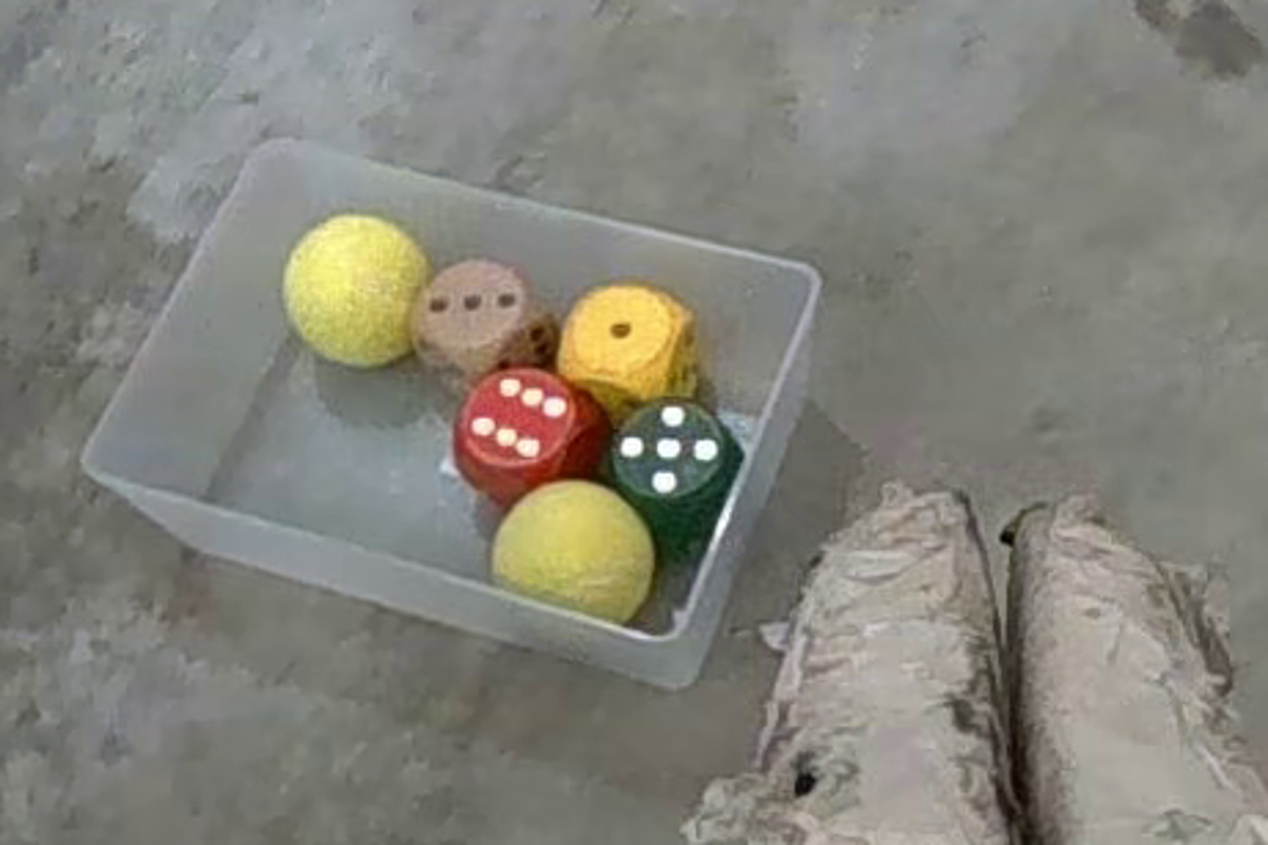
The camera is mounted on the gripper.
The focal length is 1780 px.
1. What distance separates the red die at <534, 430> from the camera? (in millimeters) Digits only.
735
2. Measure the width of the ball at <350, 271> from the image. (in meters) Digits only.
0.060
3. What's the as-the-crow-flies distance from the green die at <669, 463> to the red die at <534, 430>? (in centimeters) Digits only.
6.0
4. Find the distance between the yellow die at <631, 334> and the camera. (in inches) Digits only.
29.4
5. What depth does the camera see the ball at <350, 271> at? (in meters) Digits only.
0.763
